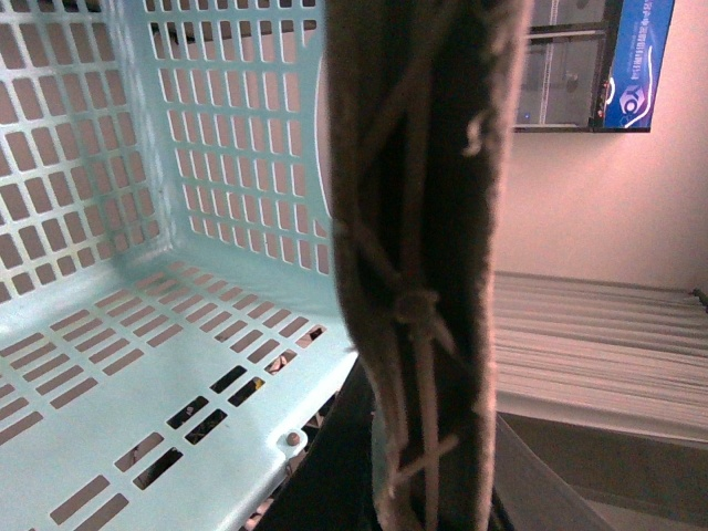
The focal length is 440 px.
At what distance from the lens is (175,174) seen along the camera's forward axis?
0.339 meters

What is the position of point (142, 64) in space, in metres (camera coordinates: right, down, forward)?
(-0.146, -0.143, 0.303)

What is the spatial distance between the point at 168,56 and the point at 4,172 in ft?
0.409

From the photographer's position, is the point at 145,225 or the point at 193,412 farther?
the point at 145,225

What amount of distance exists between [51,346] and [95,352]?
31 millimetres

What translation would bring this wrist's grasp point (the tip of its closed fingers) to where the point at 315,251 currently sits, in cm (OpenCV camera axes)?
(-3.5, -3.5, 20.5)

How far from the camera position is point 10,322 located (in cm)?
28.5

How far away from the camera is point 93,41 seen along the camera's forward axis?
0.283 meters

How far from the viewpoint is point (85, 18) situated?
10.86 inches

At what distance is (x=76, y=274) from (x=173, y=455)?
170mm

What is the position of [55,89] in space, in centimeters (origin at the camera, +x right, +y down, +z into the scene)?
(-18.8, -11.5, 27.5)

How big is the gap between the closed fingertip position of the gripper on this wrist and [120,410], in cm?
20.6

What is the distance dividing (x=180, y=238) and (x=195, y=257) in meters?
0.021

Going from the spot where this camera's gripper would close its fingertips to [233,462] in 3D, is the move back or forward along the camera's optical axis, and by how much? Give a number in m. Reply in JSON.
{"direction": "forward", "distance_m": 0.115}

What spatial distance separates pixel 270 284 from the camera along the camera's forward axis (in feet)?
1.077

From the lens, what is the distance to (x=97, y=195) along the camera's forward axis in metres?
0.314

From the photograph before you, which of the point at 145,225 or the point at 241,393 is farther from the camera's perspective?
the point at 145,225

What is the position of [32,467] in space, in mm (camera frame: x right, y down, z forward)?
(-159, 97, 216)

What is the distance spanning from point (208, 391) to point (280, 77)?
0.624 feet

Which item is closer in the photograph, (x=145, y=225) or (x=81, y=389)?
(x=81, y=389)

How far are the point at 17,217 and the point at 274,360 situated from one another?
18.7 cm

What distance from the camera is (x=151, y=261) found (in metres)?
0.354

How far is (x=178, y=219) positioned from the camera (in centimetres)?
35.8

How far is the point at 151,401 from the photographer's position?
24.8 centimetres

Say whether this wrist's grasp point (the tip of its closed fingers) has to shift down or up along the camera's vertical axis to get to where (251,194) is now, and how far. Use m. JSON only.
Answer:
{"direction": "up", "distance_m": 0.077}
